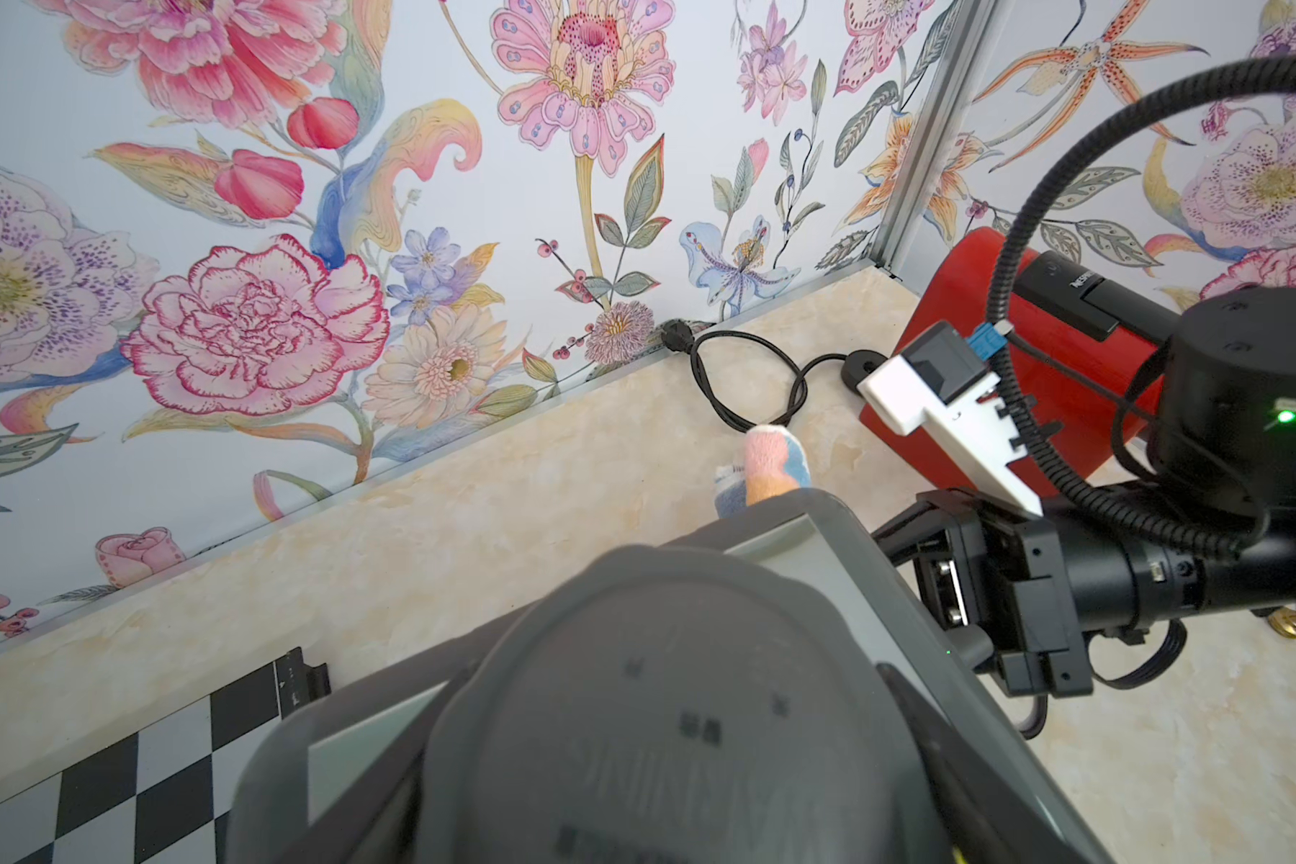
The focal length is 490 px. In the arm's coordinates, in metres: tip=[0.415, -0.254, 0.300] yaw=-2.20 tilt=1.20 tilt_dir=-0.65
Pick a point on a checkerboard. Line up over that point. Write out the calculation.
Checkerboard: at (137, 805)
Where the gripper would land: (656, 827)
Error right in the picture ~ -0.296 m
Error up in the picture ~ 0.005 m
Picture right, in the arm's axes = (cos(yaw), sin(yaw)) = (cos(-2.20), sin(-2.20)) = (-0.589, -0.808)
Picture up, in the arm's axes = (-sin(yaw), cos(yaw)) = (0.808, -0.589)
Move = error right * picture right + error up * picture up = -0.296 * (-0.589, -0.808) + 0.005 * (0.808, -0.589) = (0.178, 0.236) m
Goal = tip + move = (0.415, -0.254) + (0.178, 0.236) = (0.593, -0.018) m
Distance to move = sqrt(0.178**2 + 0.236**2) = 0.296 m
Lined up before moving (within 0.02 m)? 0.296 >= 0.02, so no
